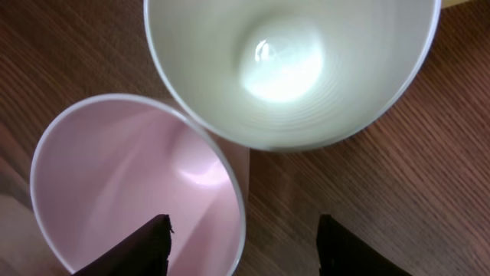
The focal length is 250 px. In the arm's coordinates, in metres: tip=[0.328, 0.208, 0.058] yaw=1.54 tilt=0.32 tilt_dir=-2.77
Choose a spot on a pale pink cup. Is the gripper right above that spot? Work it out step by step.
Pale pink cup: at (132, 164)
Spot straight below the gripper: (243, 226)
Gap right in the image ≈ -0.065 m
Gap up in the image ≈ 0.013 m
Image right, in the arm's axes = (cos(yaw), sin(yaw)) = (cos(1.54), sin(1.54)) = (0.031, 1.000)
Image up, in the arm's axes = (-sin(yaw), cos(yaw)) = (-1.000, 0.031)
Move = gap right · image right + gap up · image up = -0.065 · (0.031, 1.000) + 0.013 · (-1.000, 0.031) = (-0.015, -0.065) m
Goal = tip + move = (0.328, 0.208) + (-0.015, -0.065) = (0.313, 0.143) m
Length of the move = √((-0.015)² + (-0.065)²) = 0.067 m
Lined up (within 0.02 m)? 0.067 ≥ 0.02, so no
